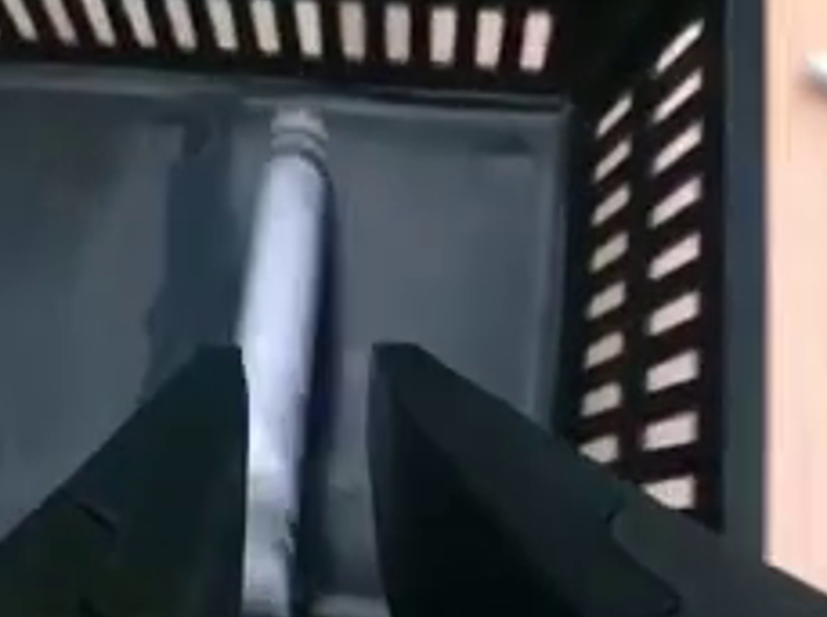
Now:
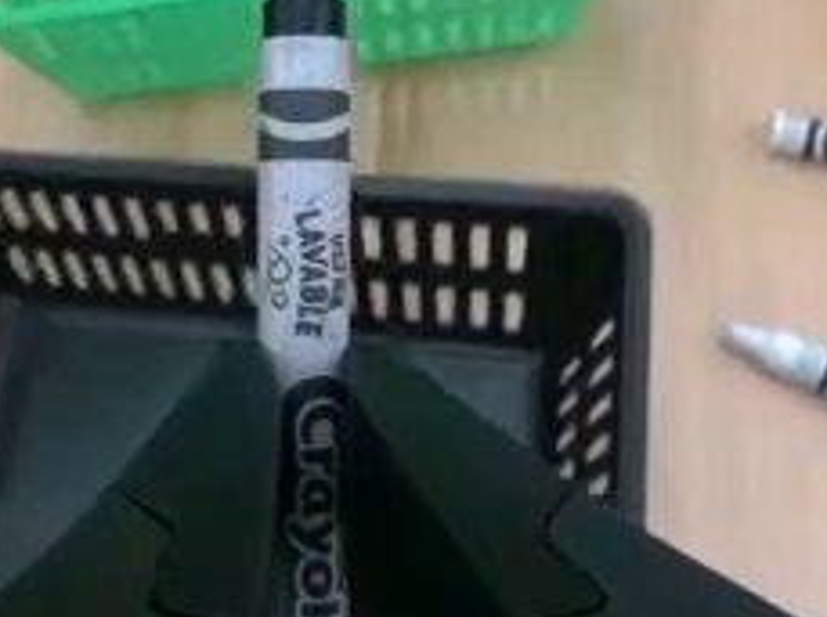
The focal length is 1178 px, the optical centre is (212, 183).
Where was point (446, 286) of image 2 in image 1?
[446, 3]
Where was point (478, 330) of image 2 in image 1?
[486, 69]
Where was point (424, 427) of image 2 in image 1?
on the gripper
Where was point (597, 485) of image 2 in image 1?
[676, 254]
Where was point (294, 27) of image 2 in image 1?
moved
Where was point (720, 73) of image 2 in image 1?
out of view
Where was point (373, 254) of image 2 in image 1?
out of view
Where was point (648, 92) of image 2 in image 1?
out of view
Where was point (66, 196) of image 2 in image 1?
out of view
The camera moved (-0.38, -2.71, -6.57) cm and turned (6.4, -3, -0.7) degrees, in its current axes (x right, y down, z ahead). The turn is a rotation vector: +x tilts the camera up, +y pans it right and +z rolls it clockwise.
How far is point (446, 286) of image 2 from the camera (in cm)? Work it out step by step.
Match in image 1: (446, 3)
Lens distortion: small
Without the rotation = (446, 3) rotated by (-6.4, 3, 0.7) degrees = (509, 138)
Shift in y = 138 - 286 = -148 px
Pixels from centre = 138 - 183 = -45 px
Depth = (focal length * move down - pixels from centre * move ahead) / shift = (1178 * (-2.71) - (-45) * (-6.57)) / (-148) = (-3192.38 - 295.65) / (-148) = -3488.03 / (-148) = 23.6 cm
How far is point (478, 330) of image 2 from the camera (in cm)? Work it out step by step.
Match in image 1: (486, 69)
Lens distortion: small
Without the rotation = (486, 69) rotated by (-6.4, 3, 0.7) degrees = (551, 204)
Shift in y = 204 - 330 = -126 px
Pixels from centre = 204 - 183 = 21 px
Depth = (focal length * move down - pixels from centre * move ahead) / shift = (1178 * (-2.71) - 21 * (-6.57)) / (-126) = (-3192.38 - (-137.97)) / (-126) = -3054.41 / (-126) = 24.2 cm
